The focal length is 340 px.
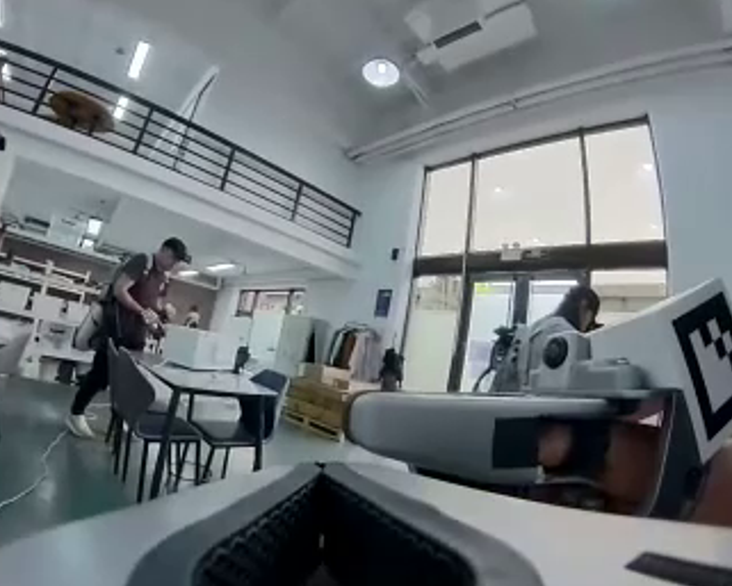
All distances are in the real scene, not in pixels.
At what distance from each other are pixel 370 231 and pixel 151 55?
14.592ft

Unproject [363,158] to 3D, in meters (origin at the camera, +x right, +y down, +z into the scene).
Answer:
(-0.004, -2.331, 5.766)

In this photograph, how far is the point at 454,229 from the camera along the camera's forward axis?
15.774 ft

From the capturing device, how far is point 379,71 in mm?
4038

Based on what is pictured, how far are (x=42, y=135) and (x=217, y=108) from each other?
2.593 metres

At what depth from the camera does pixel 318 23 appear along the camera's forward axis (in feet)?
12.851

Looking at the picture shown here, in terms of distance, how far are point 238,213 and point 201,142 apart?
1.162 meters

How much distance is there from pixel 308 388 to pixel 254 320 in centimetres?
286.5

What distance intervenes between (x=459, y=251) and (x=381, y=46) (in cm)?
303.4

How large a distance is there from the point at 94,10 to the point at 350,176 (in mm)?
4774

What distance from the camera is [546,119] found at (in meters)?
3.946

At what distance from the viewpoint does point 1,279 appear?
7.417ft

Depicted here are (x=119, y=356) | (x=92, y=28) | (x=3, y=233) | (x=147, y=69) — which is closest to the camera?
(x=119, y=356)

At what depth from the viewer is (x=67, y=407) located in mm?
2183

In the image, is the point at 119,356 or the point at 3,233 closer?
the point at 119,356

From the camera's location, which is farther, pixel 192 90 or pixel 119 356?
pixel 192 90

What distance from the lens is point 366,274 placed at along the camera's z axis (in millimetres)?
5363

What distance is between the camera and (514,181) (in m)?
4.380

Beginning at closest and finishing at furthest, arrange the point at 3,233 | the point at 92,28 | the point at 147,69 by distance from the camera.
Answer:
the point at 3,233
the point at 92,28
the point at 147,69

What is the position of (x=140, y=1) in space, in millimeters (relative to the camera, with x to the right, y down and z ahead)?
(-2803, -3923, 3117)

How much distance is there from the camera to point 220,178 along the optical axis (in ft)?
13.554

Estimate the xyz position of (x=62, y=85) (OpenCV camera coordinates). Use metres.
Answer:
(-3.325, -2.422, 2.639)

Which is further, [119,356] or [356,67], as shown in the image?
[356,67]
